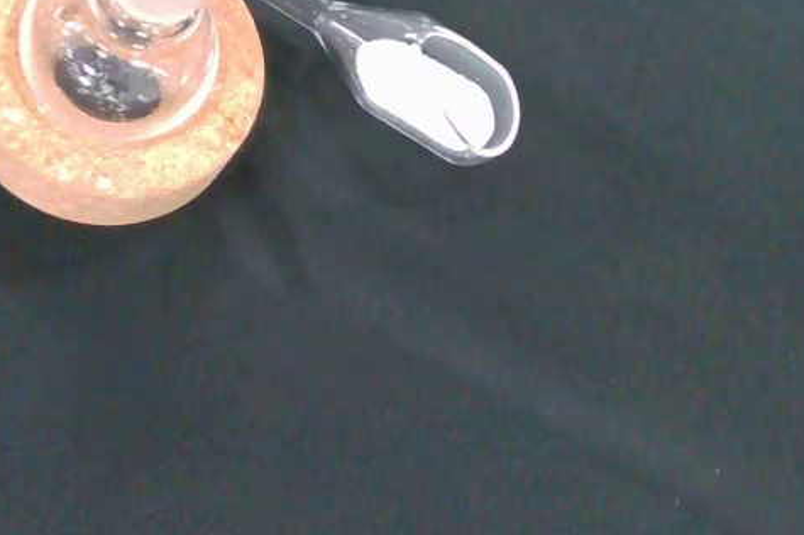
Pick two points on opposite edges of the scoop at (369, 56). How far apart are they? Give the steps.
Physical size ≈ 2.8 cm
Endpoints: (350, 88), (398, 10)
Apparent size = √((398 − 350)² + (88 − 10)²) = 92 px
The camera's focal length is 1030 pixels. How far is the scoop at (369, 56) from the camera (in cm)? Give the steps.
Depth = focal length × physical size ÷ apparent size = 1030 × 2.8 ÷ 92 = 31.3 cm
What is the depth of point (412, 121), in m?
0.324
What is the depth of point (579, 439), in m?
0.320
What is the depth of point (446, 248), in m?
0.324
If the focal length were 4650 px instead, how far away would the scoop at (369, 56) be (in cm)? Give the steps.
Depth = focal length × physical size ÷ apparent size = 4650 × 2.8 ÷ 92 = 141.5 cm
